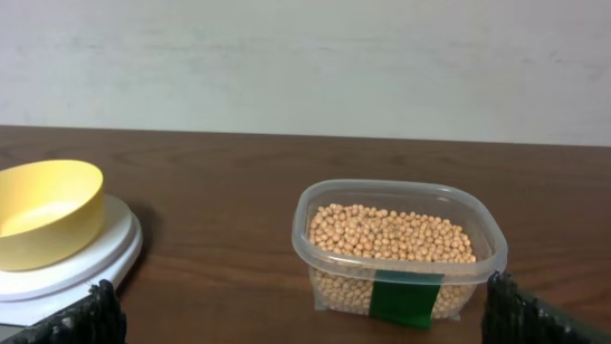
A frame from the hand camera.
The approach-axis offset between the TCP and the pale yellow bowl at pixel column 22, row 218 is 22 cm.
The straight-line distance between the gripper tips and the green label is 20 cm.
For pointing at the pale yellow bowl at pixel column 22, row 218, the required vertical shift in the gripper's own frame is down.
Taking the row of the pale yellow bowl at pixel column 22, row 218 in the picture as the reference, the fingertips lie below it.
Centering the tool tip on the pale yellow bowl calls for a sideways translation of 26 cm to the left.
